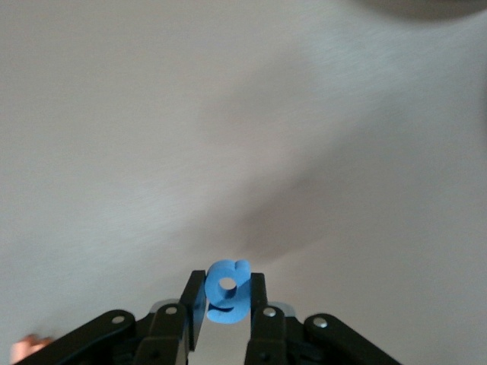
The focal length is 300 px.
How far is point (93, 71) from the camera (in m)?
0.198
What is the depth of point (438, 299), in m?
0.215
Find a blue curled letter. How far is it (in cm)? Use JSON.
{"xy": [229, 308], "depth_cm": 15.3}
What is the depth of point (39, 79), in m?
0.198
